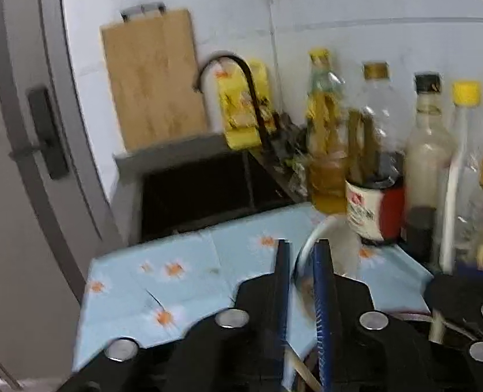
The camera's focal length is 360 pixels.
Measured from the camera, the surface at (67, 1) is 814mm away.
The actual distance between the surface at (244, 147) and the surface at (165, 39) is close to 381mm.
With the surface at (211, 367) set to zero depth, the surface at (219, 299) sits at 391mm.
